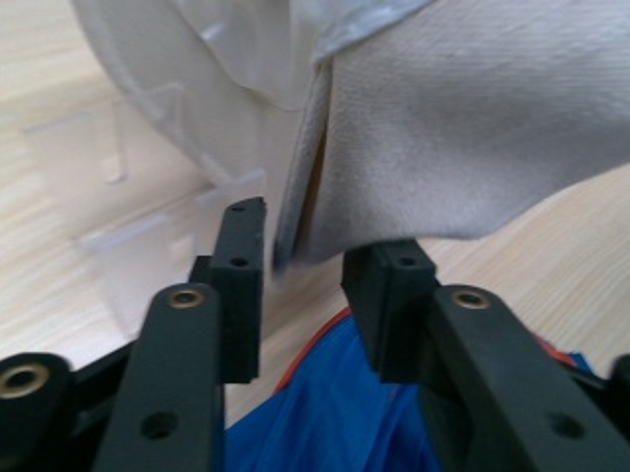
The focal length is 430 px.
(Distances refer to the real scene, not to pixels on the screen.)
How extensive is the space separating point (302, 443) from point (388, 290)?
0.07m

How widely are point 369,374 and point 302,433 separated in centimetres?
3.2

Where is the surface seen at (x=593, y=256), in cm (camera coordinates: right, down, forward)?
(15.2, 1.1, 24.8)

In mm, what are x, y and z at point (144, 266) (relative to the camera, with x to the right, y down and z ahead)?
(-59, 11, 144)

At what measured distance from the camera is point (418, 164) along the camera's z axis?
85 millimetres

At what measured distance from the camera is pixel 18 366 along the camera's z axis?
5.8 centimetres

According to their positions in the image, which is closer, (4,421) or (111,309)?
(4,421)

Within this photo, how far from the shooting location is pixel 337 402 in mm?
132

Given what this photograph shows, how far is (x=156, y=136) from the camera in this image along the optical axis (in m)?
0.19

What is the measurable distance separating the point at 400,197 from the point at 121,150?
0.461 ft

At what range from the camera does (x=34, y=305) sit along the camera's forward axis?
0.18 m

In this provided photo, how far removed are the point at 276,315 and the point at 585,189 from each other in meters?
0.22

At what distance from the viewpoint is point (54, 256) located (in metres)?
0.19

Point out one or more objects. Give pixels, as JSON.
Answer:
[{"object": "clear plastic stand", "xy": [119, 221]}]

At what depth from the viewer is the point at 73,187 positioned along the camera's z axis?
0.18 m

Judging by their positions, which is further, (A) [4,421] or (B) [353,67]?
(B) [353,67]

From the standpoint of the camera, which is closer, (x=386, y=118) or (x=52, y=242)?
(x=386, y=118)

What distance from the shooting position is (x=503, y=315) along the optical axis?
0.07 metres
